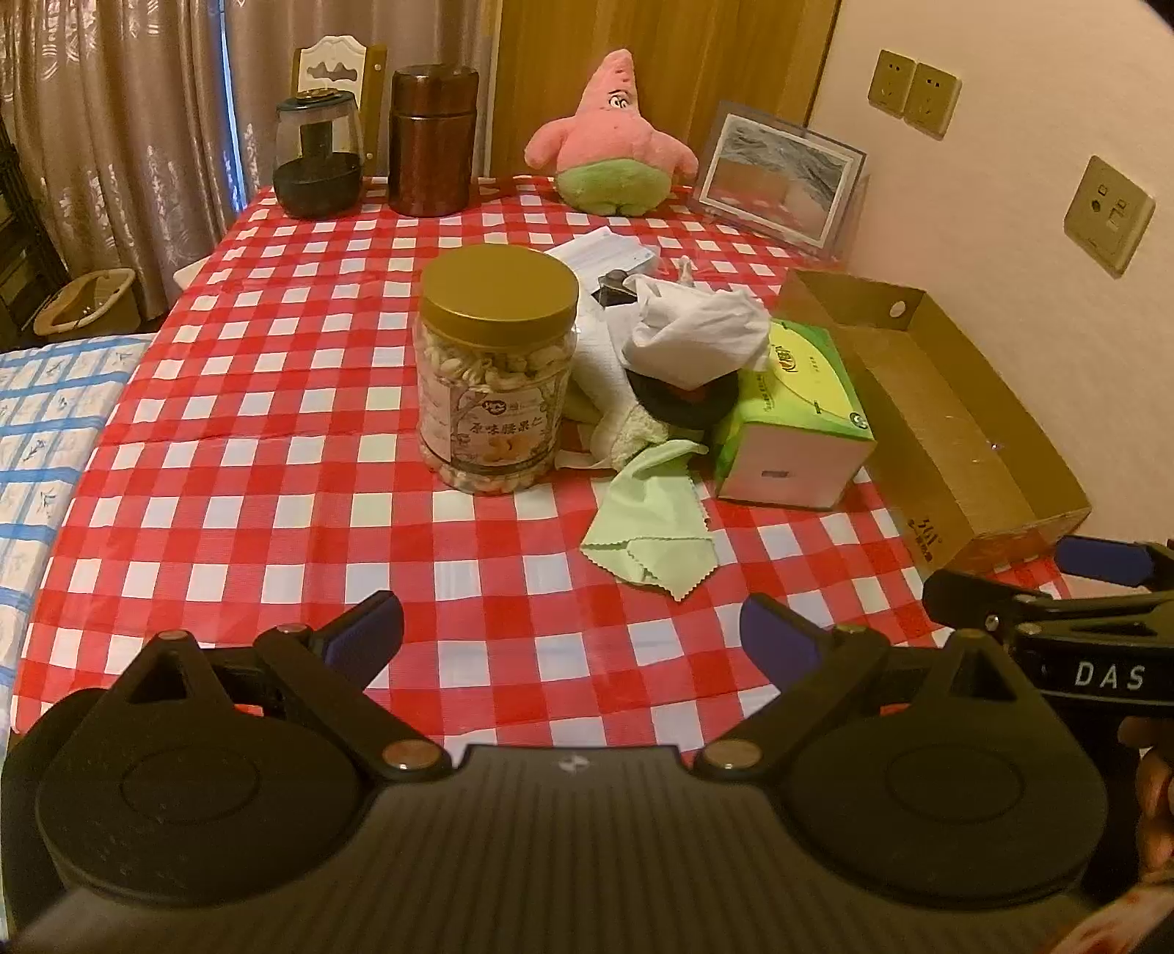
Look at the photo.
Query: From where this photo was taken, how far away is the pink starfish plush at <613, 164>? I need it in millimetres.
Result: 616 mm
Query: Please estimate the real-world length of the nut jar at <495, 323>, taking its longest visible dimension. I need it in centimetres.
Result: 16.3 cm
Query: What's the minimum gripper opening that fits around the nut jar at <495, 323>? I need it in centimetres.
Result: 9.1 cm
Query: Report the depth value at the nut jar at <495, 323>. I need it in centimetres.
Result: 27.5 cm
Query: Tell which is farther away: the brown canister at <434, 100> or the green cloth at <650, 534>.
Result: The brown canister
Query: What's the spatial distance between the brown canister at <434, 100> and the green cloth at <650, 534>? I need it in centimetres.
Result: 56.0 cm
